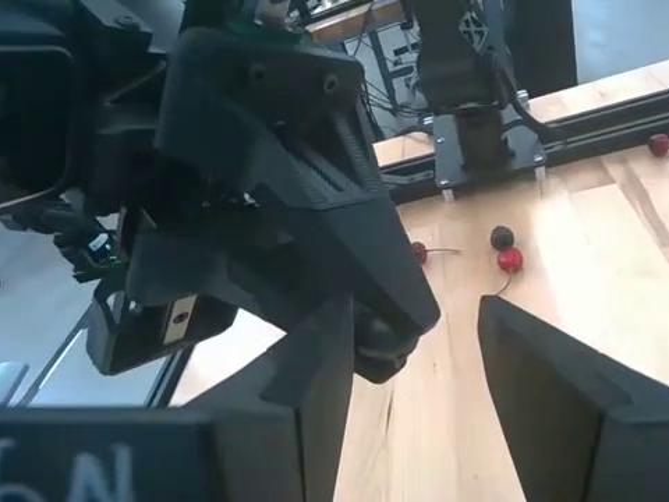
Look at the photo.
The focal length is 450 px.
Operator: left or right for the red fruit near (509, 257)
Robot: Right
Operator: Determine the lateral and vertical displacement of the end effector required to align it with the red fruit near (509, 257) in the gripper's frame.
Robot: Right: 11.1 centimetres; down: 9.9 centimetres
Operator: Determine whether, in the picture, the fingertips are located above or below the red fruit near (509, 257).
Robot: Below
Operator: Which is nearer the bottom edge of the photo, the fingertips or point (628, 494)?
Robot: Point (628, 494)
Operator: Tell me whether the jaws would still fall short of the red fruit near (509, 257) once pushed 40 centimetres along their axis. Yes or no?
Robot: No
